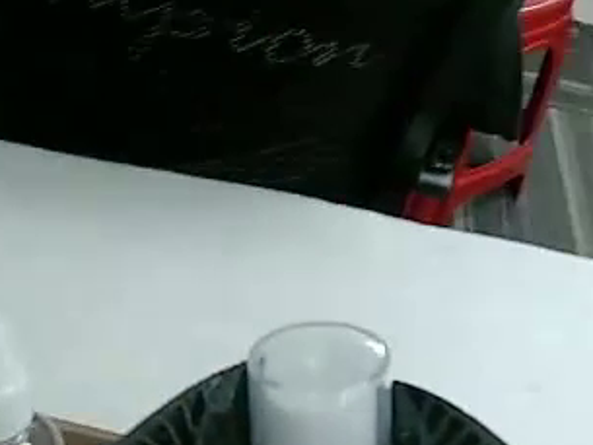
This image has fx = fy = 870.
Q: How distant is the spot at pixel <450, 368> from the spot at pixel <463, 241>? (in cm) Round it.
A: 9 cm.
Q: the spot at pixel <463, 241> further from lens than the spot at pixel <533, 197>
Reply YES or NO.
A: NO.
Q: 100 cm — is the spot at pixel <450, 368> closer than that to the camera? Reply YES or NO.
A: YES.
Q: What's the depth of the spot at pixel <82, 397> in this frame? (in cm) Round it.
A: 41 cm.
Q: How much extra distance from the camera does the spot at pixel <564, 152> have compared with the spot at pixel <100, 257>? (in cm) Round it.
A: 120 cm.
